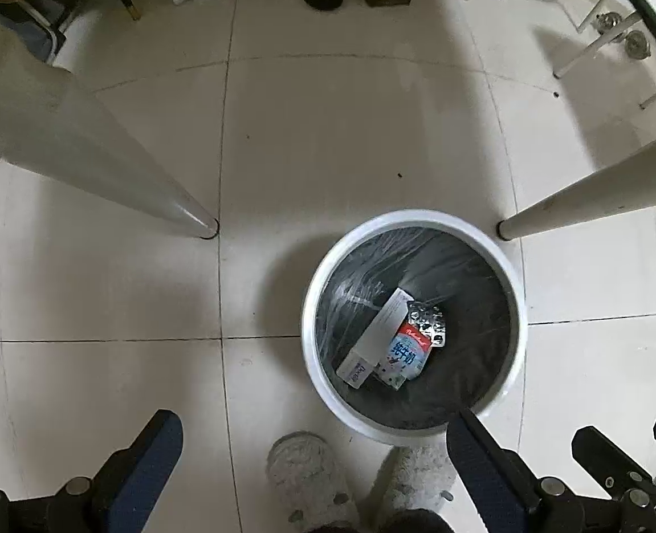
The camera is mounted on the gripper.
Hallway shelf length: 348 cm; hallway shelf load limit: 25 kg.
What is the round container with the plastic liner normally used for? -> It is normally used for collecting rubbish.
Figure out whether the spot seen at column 428, row 324 or the spot at pixel column 586, row 200 is nearer the camera. Reply in plain English. -> That's the spot at pixel column 586, row 200.
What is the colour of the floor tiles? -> Light beige or off-white
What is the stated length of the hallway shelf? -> 348 cm
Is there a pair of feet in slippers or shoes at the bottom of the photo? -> Yes, there is.
Give me the range from the camera to the long white box seen at column 375, row 338. Reply in plain English. -> Approximately 430 mm.
